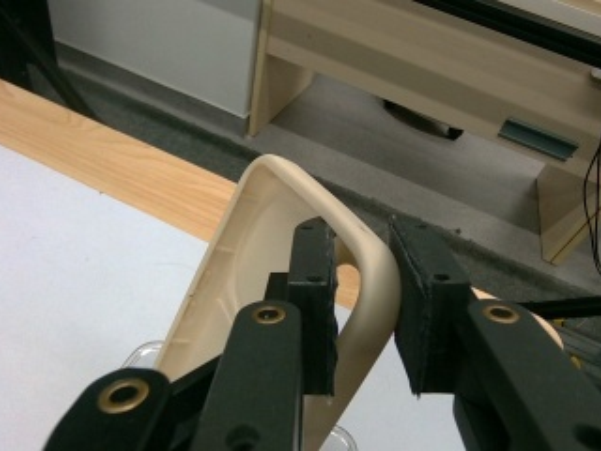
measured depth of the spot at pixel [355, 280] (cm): 33.9
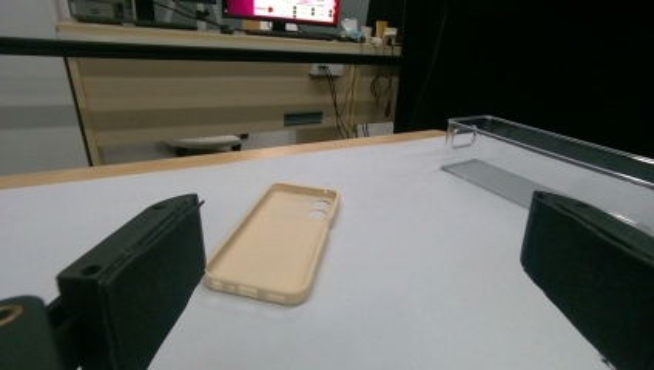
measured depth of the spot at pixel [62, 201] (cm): 32.9
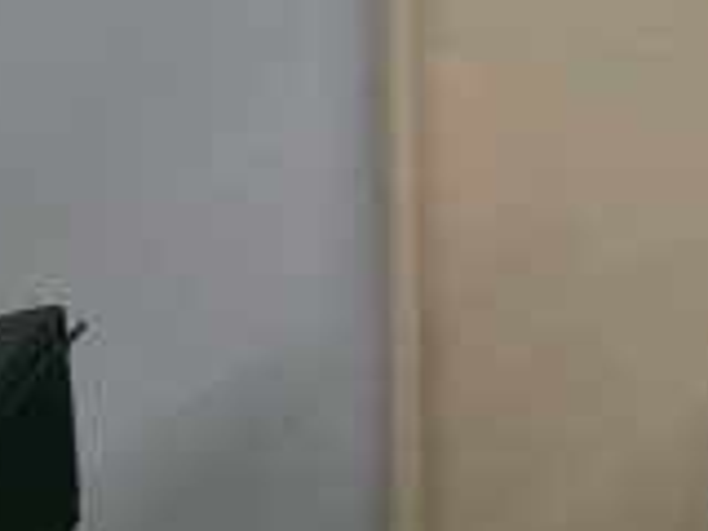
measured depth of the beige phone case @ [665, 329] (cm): 13.7
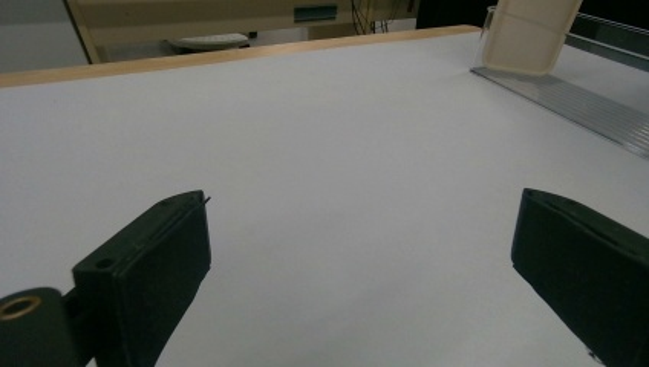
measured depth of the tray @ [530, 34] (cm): 38.4
